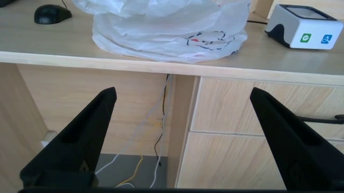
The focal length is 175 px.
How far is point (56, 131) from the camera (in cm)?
107.9
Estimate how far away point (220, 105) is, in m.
0.33
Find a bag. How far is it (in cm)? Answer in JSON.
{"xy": [167, 24], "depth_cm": 23.0}
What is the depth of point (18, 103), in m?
0.81
